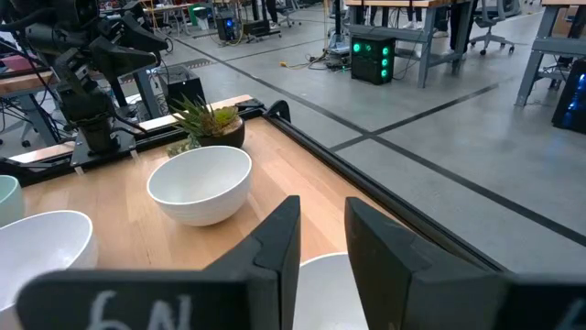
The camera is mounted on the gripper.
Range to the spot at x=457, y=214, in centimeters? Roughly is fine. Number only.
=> 166
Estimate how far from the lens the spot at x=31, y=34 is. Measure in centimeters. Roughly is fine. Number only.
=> 44
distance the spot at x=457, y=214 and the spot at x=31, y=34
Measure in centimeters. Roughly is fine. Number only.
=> 186
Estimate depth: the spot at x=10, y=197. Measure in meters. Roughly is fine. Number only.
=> 0.42
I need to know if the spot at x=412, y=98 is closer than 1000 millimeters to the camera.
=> no
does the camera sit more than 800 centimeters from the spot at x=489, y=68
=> no
